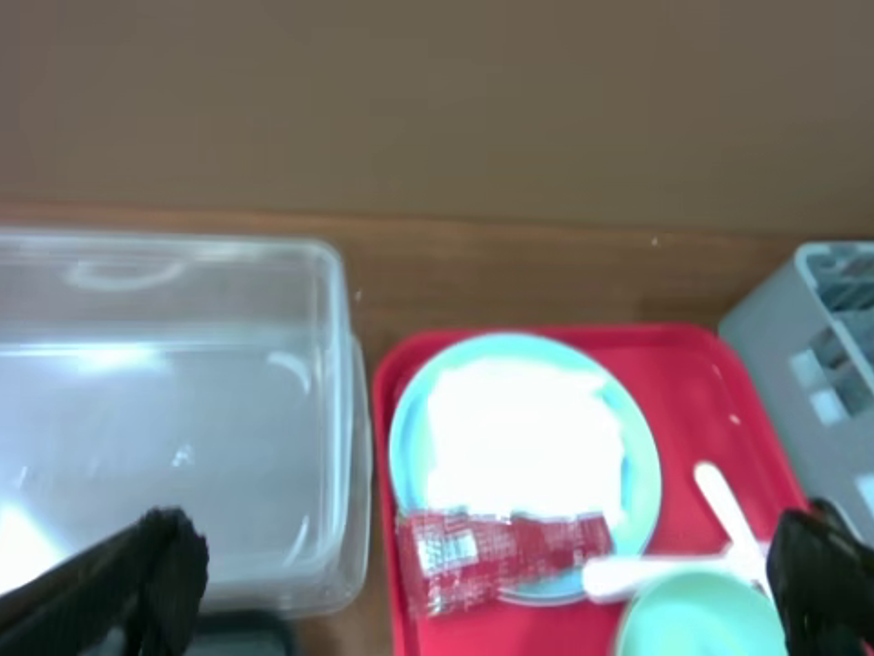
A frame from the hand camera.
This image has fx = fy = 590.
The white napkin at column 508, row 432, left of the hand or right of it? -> right
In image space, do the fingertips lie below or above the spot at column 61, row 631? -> above
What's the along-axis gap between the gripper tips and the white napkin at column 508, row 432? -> ~273 millimeters
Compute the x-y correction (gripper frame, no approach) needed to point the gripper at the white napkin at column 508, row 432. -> right: 16 millimeters, down: 177 millimeters
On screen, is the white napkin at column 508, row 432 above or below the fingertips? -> above
